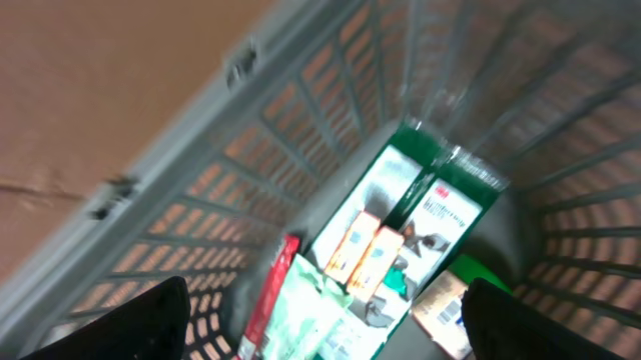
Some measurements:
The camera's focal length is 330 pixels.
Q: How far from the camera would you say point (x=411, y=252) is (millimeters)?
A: around 365 mm
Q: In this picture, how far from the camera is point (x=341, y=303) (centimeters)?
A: around 34.9 cm
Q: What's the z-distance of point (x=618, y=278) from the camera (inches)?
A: around 9.5 in
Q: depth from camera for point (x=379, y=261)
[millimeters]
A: around 322 mm
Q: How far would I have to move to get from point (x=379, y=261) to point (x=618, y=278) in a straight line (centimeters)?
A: around 18.4 cm
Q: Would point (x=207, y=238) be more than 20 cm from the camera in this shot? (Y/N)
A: Y
